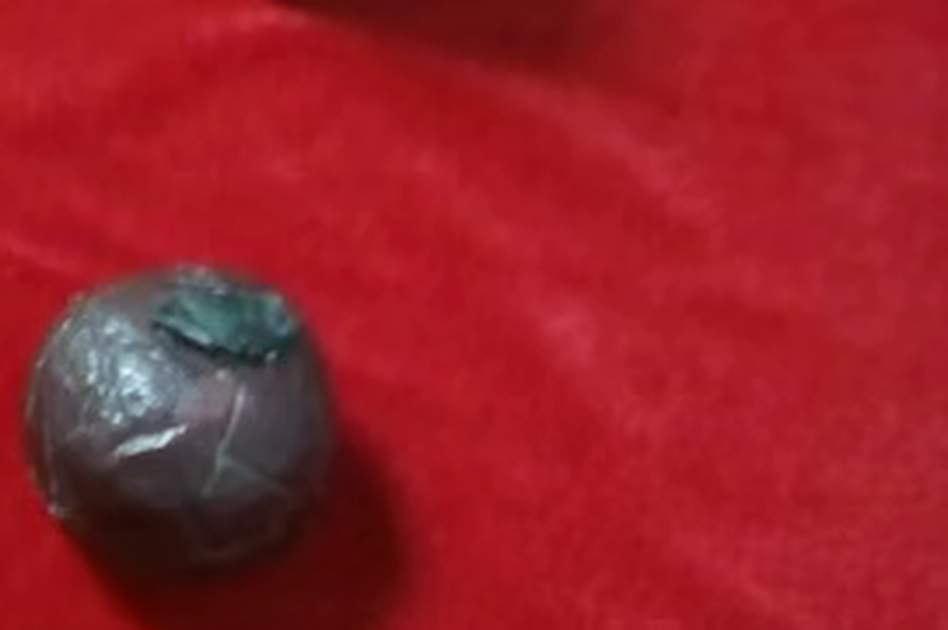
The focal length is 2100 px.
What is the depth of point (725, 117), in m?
0.474
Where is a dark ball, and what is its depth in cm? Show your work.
Position in the image: (173, 404)
Edge pixels: (26, 418), (330, 418)
Apparent size = 330 - 26 = 304 px
Actual size: about 5.5 cm
Distance from the camera = focal length * actual size / apparent size = 2100 * 5.5 / 304 = 38.0 cm
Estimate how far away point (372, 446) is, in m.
0.423
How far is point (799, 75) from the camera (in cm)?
48.2
